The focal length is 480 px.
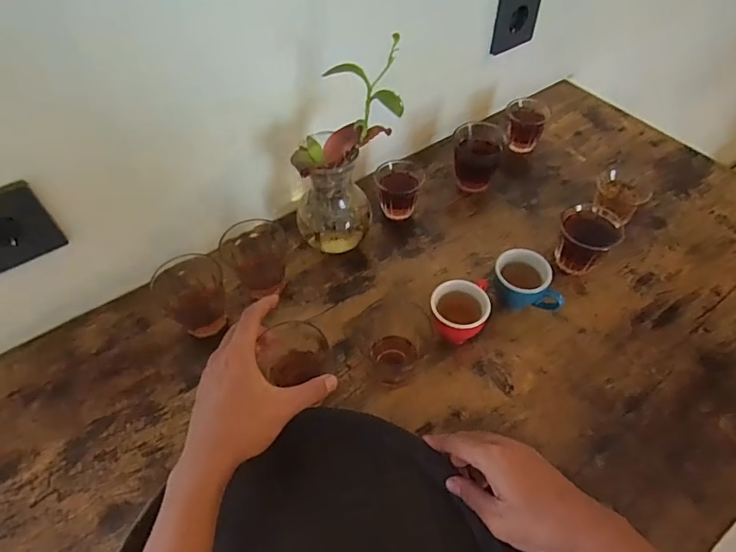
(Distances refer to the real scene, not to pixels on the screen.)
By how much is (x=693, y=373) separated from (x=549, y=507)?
27.4cm

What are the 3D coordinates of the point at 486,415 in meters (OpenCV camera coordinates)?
(0.125, 0.148, 0.510)

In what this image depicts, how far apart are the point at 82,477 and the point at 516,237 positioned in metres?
0.582

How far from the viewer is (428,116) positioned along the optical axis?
747 millimetres

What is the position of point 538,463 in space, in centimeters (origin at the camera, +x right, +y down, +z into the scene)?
(14.3, 15.7, 40.3)

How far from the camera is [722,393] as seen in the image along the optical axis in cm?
52.2

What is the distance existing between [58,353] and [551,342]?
0.579 meters

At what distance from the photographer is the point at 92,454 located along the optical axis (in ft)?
1.633

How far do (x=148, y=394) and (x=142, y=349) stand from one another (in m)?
0.059

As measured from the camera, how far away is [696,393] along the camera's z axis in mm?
523

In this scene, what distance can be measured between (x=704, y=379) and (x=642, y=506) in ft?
0.571

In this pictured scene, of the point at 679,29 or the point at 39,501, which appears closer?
the point at 39,501

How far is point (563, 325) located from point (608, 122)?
0.426 metres

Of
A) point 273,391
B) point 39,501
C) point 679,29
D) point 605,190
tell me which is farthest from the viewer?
point 679,29

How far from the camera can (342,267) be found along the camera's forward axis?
0.639 m

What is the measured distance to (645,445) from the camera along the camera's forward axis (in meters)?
0.488

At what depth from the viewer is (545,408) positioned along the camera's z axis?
1.697 feet

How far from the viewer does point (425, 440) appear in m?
0.477

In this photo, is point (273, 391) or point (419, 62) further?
point (419, 62)

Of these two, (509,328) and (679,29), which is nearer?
(509,328)

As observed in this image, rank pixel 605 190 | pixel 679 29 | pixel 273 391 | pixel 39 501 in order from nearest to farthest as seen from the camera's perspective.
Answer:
pixel 273 391 → pixel 39 501 → pixel 605 190 → pixel 679 29

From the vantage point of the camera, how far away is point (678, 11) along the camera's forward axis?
158.5 cm

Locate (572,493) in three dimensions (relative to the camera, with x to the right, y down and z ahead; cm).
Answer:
(16.7, 17.9, 39.3)
